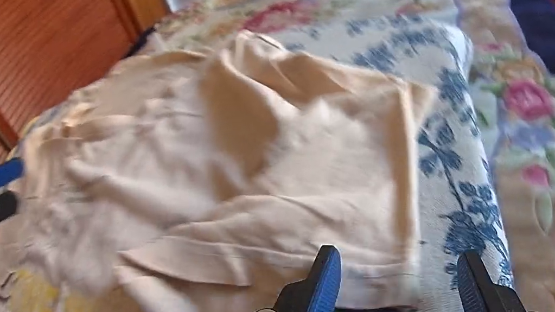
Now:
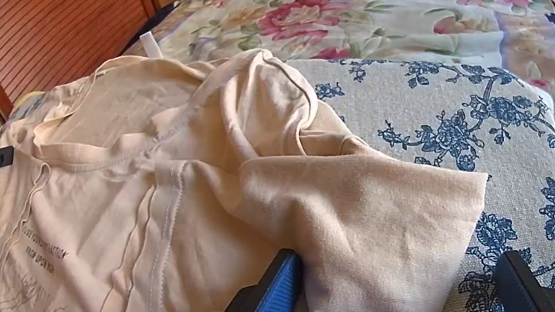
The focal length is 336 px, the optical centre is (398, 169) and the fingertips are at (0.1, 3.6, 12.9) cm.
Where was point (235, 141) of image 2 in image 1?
[234, 80]
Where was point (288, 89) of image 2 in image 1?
[266, 49]
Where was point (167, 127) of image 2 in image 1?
[182, 89]
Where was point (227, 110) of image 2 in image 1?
[227, 67]
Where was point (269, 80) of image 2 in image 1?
[254, 46]
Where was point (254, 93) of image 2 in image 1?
[244, 55]
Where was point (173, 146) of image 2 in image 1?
[189, 98]
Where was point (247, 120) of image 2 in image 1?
[243, 70]
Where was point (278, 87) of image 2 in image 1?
[262, 49]
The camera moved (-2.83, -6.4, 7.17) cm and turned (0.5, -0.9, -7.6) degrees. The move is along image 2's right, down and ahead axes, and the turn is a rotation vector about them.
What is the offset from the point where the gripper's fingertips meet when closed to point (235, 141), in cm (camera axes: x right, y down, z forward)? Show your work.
Same point in image 1: (234, 80)
Lens distortion: too large to triangulate
Estimated depth: about 14.2 cm
Right of the camera: about -7.6 cm
Down from the camera: about -1.3 cm
From the fingertips = (right, down, depth) - fingertips = (-7.6, -1.3, 14.2) - (0.1, 3.6, 12.9) = (-7.7, -4.9, 1.3) cm
Is that point where the fingertips would close? no
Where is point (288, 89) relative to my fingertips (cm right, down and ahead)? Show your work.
Same point in image 1: (266, 49)
Lens distortion: too large to triangulate
Estimated depth: about 16.9 cm
Right of the camera: about -5.8 cm
Down from the camera: about -4.3 cm
From the fingertips = (right, down, depth) - fingertips = (-5.8, -4.3, 16.9) - (0.1, 3.6, 12.9) = (-5.9, -7.9, 4.0) cm
Is that point where the fingertips would close? no
